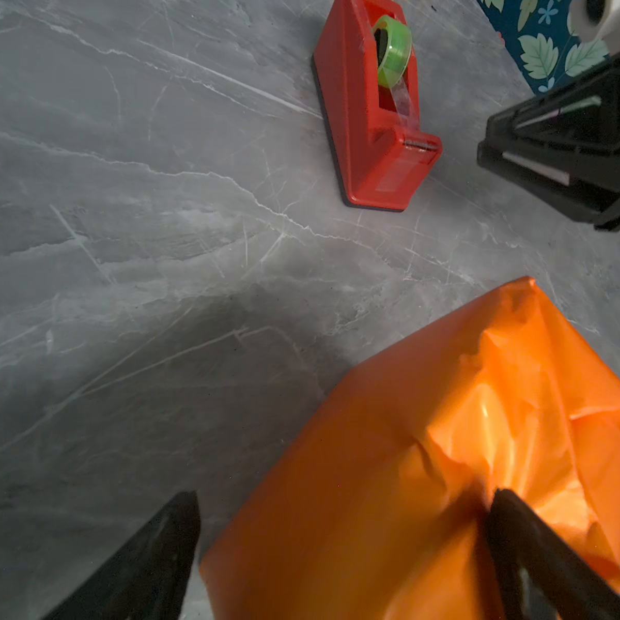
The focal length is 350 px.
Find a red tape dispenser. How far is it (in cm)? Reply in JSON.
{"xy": [388, 153], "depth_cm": 24.3}
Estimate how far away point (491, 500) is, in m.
0.087
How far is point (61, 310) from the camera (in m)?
0.169
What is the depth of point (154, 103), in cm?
22.7
